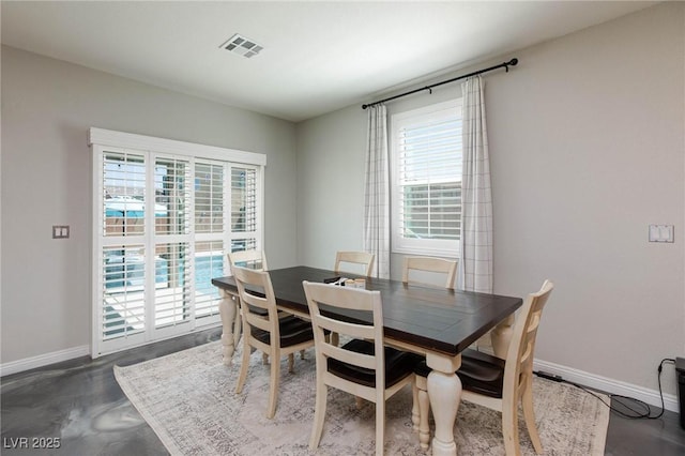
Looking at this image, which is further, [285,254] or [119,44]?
[285,254]

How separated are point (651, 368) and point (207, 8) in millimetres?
3823

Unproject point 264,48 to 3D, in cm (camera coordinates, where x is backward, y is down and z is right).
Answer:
(-263, -148, -64)

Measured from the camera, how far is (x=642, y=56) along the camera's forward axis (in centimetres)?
214

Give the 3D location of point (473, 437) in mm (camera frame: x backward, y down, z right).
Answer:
(-1781, 1172, 734)

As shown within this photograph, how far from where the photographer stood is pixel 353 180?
156 inches

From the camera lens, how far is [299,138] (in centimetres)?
471

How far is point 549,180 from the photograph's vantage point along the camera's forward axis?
8.27 feet

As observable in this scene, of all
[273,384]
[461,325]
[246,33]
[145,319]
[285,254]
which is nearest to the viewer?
[461,325]

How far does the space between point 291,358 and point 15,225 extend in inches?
99.6

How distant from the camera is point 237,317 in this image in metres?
2.70

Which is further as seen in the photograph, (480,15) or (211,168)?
(211,168)

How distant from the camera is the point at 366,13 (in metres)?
2.17

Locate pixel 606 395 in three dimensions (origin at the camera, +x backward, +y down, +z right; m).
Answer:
(-2.22, 1.17, 1.84)

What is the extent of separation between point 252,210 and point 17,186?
2.17 metres

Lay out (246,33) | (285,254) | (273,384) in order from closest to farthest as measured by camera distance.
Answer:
(273,384) < (246,33) < (285,254)

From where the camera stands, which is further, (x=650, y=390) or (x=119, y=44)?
(x=119, y=44)

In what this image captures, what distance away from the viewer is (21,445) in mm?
1751

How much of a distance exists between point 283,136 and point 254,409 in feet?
11.6

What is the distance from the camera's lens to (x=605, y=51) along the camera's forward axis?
228cm

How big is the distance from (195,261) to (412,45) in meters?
3.05

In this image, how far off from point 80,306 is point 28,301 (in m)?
0.36

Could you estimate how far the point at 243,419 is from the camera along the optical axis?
1968mm
